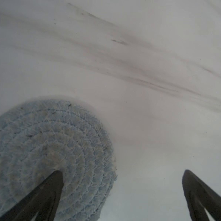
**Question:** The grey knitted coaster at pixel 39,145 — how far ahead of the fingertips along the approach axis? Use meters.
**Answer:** about 0.015 meters

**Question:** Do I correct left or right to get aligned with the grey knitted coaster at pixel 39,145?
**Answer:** left

